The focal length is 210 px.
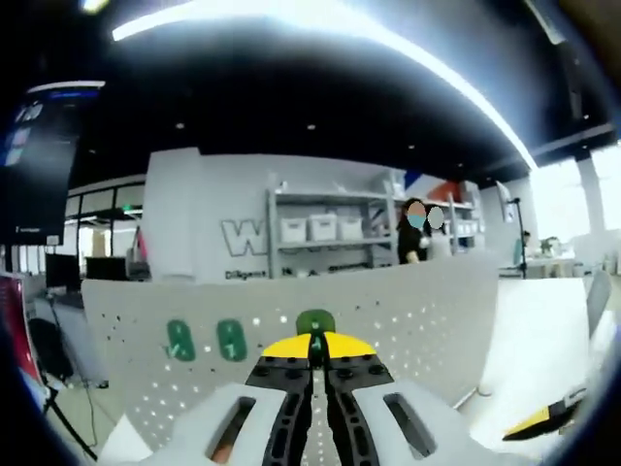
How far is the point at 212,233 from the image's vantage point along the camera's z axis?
2.365 m

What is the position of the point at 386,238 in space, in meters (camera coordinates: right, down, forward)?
(0.902, 0.010, 2.449)

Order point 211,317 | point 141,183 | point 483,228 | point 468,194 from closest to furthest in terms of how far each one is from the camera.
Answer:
point 211,317
point 141,183
point 483,228
point 468,194

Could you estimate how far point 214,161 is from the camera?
246.3 centimetres

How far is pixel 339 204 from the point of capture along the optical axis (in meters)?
2.684

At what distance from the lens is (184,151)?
2278 mm

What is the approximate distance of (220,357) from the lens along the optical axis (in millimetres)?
157

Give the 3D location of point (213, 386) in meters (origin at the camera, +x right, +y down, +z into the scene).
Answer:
(-0.101, 0.152, 0.150)

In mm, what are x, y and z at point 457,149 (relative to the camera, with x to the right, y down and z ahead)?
(2485, -1513, 2691)

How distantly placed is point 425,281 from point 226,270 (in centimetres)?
249.6

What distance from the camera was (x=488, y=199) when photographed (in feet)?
12.057

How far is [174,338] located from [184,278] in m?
2.478

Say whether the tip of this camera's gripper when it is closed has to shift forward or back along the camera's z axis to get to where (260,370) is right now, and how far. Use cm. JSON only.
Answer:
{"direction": "back", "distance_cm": 5.8}

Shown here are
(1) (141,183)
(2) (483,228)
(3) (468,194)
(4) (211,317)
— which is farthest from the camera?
(3) (468,194)

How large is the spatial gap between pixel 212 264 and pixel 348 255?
177.7 centimetres

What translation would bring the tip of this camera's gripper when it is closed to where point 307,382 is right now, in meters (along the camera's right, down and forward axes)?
(0.000, 0.001, -0.065)

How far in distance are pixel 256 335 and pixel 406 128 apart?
3000 mm

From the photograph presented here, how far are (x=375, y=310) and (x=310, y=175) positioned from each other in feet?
9.234

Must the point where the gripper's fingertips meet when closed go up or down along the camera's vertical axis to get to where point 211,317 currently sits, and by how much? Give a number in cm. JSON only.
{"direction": "down", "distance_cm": 2.2}

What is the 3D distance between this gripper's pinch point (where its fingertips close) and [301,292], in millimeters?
64

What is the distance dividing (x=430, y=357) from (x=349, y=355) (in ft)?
0.845

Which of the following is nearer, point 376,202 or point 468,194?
point 376,202

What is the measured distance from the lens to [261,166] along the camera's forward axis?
2657 millimetres

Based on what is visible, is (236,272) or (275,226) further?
(236,272)

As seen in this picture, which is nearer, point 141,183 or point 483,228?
point 141,183

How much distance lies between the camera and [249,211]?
2.552m

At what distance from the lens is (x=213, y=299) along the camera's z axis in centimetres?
16.2
